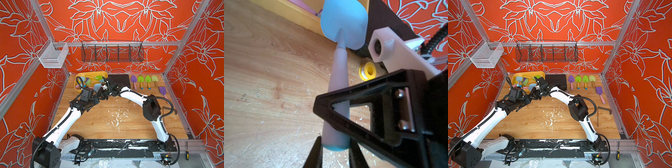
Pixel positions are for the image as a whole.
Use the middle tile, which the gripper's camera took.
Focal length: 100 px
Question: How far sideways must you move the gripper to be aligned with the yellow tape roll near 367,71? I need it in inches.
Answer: right 4.5 inches

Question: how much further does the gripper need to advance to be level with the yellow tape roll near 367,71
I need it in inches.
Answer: ~10.4 inches

